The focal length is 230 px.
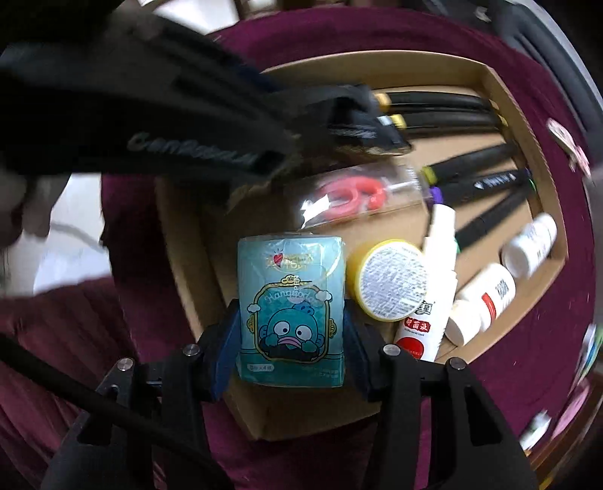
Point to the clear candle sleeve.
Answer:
[362, 196]

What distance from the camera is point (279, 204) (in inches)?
5.17

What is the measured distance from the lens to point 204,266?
126 mm

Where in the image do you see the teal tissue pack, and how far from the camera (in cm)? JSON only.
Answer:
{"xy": [290, 313], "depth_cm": 10.7}

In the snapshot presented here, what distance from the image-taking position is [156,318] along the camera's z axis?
0.435ft

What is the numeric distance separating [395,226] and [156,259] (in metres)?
0.150

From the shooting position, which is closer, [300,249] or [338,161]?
[300,249]

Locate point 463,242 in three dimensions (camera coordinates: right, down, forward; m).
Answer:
(0.105, -0.005, 0.115)

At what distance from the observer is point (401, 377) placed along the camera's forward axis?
0.064 metres

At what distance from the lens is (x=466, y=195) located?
4.54 inches

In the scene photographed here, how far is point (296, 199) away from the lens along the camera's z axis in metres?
0.129

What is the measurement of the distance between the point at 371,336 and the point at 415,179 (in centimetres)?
9.5

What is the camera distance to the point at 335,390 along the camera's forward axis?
0.423ft

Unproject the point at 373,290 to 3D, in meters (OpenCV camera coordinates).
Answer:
(0.039, 0.019, 0.107)

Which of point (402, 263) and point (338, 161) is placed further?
point (338, 161)

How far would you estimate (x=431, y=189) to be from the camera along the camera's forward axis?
12.1 centimetres

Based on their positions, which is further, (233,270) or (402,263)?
(233,270)

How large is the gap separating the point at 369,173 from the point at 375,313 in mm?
77

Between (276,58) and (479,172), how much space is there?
0.165 meters
